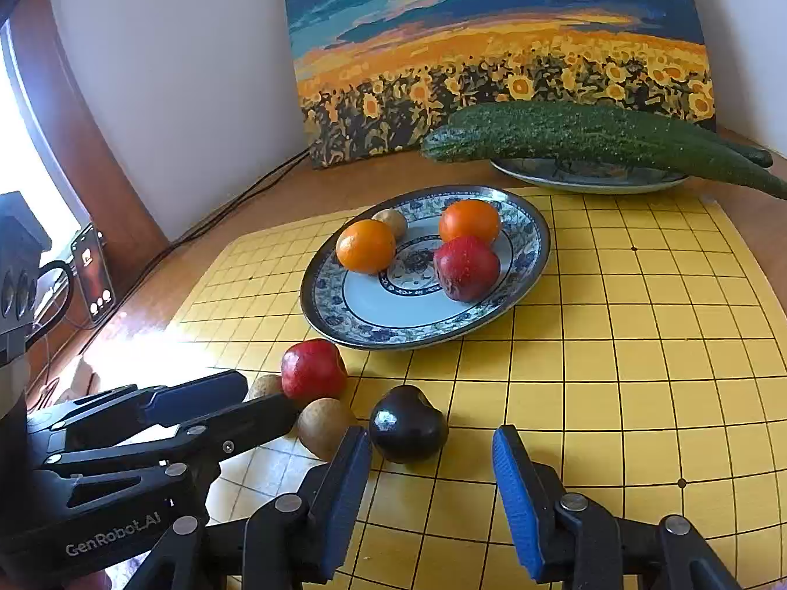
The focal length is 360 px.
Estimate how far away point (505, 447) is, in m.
0.11
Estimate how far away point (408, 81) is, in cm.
32.7
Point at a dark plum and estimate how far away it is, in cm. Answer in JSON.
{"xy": [407, 424], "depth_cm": 12.4}
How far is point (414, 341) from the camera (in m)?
0.16
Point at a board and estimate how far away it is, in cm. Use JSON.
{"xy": [636, 359], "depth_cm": 14.1}
